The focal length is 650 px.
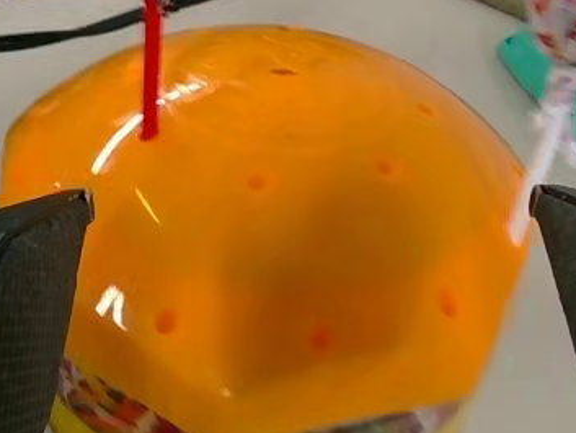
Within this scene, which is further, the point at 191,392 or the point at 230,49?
the point at 230,49

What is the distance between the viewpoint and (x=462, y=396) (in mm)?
145

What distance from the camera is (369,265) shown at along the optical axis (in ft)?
0.434

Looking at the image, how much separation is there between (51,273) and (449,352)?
0.084 meters

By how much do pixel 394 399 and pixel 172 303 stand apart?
0.164ft

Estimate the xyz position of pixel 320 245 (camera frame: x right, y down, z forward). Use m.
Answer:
(0.006, 0.006, 0.131)

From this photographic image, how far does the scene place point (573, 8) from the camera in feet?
0.383

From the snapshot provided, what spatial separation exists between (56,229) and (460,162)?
10.2 cm

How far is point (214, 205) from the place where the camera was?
0.134m

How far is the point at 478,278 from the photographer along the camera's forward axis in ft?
0.466

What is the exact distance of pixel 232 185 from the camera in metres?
0.136

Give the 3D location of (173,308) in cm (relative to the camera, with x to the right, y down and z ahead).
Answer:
(-2.3, 1.8, 12.8)

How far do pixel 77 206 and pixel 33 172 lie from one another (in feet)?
0.197

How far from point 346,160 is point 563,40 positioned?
5.1 cm

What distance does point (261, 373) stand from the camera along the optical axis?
0.411ft

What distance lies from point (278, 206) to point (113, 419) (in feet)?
0.207

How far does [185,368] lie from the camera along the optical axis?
0.415 ft

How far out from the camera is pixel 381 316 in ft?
0.428

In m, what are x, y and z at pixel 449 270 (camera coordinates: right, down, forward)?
(0.034, 0.011, 0.138)
